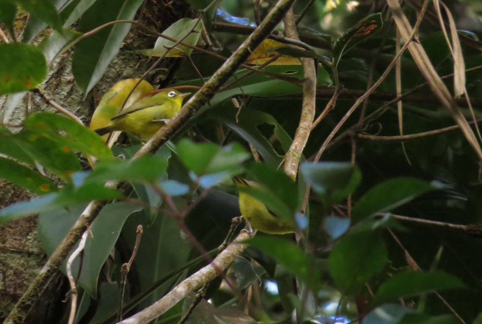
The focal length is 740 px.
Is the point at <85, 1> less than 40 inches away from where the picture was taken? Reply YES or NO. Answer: YES
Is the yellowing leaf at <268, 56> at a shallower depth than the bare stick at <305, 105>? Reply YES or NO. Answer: NO
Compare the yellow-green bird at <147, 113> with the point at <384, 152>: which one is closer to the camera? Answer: the yellow-green bird at <147, 113>
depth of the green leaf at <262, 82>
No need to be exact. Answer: 88 centimetres
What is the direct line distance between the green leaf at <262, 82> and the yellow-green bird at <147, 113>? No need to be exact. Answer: 16 centimetres
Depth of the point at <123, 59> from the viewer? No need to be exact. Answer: 91 centimetres
